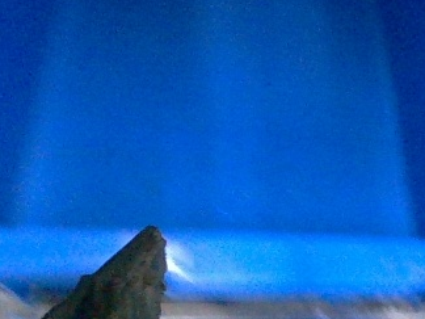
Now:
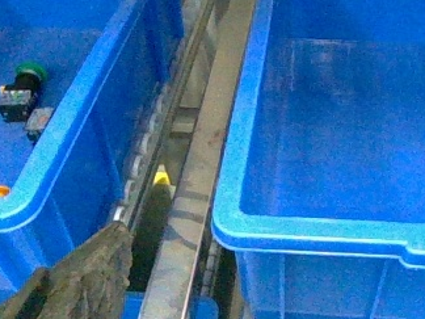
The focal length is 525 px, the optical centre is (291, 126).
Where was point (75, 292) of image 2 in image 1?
on the gripper
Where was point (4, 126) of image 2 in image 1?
out of view
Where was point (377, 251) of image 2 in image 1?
hidden
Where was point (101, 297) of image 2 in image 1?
on the gripper
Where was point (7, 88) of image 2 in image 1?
out of view
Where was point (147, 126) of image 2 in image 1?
out of view
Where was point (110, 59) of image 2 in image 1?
out of view
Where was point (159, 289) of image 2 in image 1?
out of view
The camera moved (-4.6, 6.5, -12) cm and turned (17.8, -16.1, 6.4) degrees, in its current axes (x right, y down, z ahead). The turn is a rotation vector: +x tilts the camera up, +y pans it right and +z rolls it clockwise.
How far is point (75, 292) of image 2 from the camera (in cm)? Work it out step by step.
Match in image 1: it moves with the camera, so can't triangulate
Depth ≈ 8.0 cm
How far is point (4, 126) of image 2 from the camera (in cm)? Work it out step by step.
Match in image 1: out of view, so can't triangulate
Depth ≈ 61.6 cm
